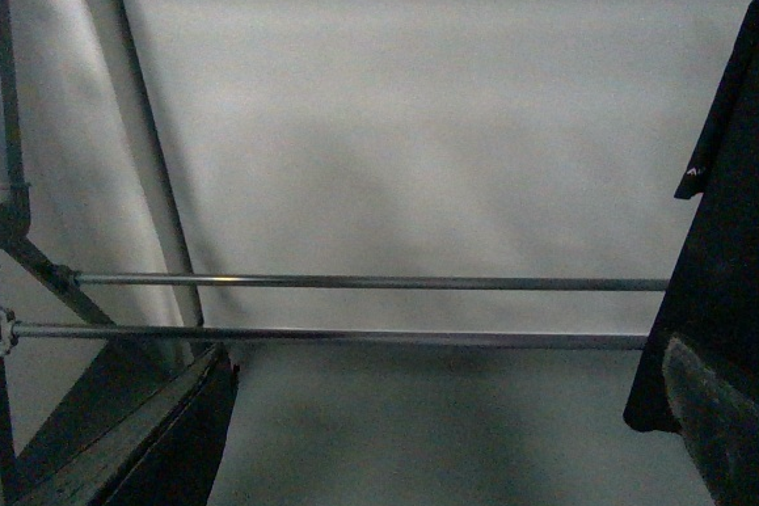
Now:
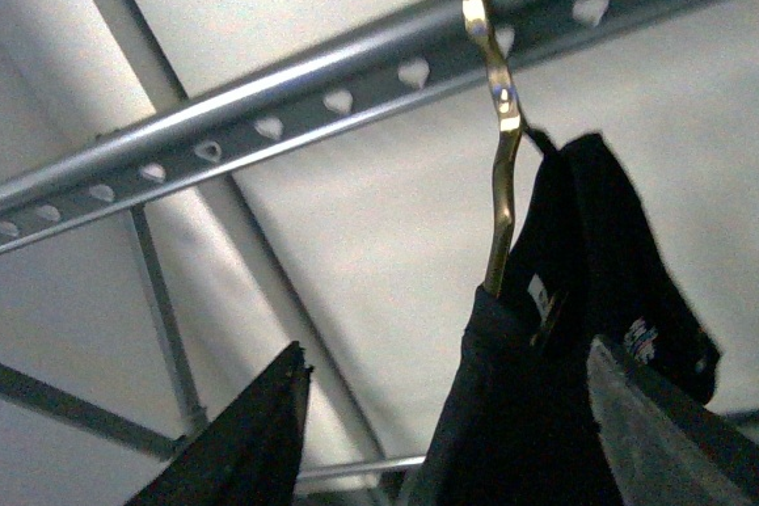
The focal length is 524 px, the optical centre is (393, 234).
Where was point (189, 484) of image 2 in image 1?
on the gripper
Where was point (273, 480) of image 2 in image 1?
on the gripper
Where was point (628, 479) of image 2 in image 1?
on the gripper
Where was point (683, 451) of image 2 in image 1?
on the gripper
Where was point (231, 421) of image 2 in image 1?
on the gripper
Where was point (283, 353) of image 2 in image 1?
on the gripper
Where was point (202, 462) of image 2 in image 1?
on the gripper
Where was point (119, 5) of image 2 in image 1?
out of view
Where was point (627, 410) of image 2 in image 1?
on the gripper
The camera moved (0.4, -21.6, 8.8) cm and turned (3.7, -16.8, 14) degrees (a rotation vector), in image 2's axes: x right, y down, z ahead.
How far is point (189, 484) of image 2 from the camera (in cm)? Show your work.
Match in image 1: it moves with the camera, so can't triangulate
Estimated depth: about 6.5 cm
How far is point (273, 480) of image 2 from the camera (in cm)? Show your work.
Match in image 1: it moves with the camera, so can't triangulate
Estimated depth: about 8.1 cm
